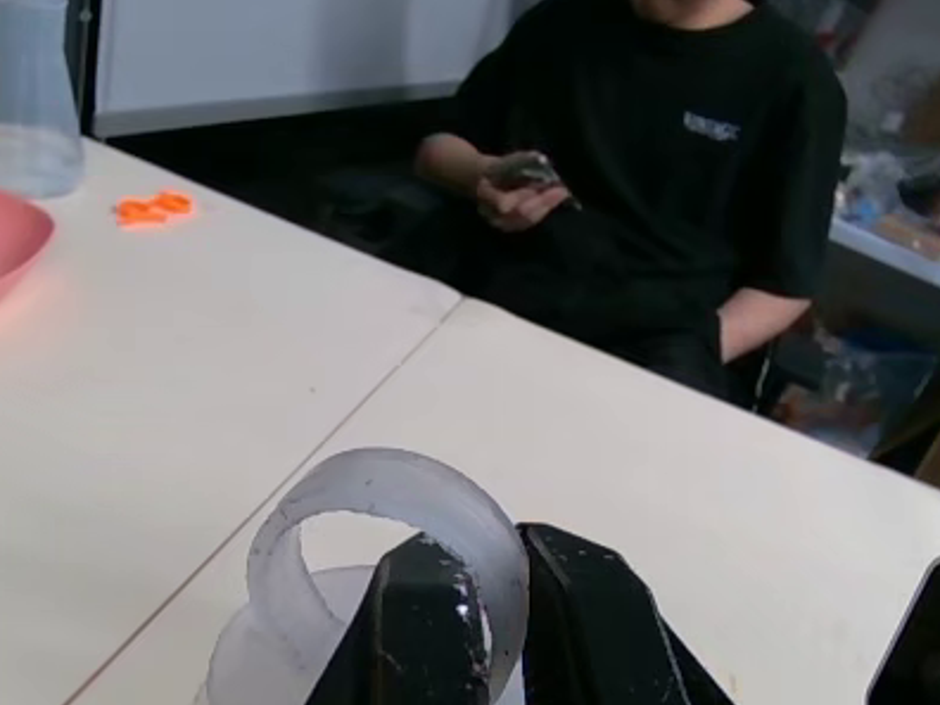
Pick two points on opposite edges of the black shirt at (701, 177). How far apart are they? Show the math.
Real span ≈ 45.5 cm
Opposite edges: (478, 148), (831, 195)
Apparent span = √((831 - 478)² + (195 - 148)²) = 356 px
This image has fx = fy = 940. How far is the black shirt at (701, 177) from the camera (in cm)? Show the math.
Distance from the camera = focal length · real span / apparent span = 940 · 45.5 / 356 = 120.1 cm
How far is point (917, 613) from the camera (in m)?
0.155
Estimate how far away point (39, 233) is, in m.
0.571
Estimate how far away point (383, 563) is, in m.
0.085
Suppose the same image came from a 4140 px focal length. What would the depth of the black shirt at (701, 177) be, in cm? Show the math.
Distance from the camera = focal length · real span / apparent span = 4140 · 45.5 / 356 = 529.1 cm
